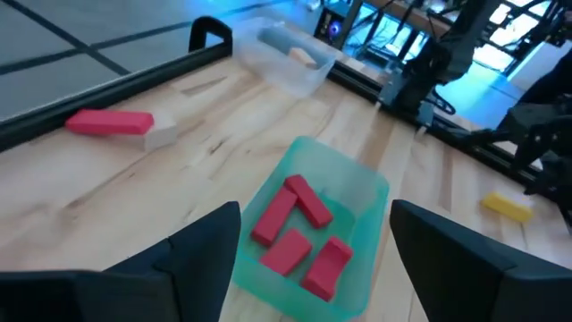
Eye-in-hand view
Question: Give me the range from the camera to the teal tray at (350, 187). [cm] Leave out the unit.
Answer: 38.0

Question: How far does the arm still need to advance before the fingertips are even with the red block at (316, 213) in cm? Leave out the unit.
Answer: 20.9

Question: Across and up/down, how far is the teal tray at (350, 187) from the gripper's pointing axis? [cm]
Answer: right by 7.0, then down by 10.3

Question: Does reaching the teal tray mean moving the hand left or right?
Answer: right

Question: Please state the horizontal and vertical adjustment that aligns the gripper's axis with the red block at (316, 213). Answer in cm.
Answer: right by 2.2, then down by 11.8

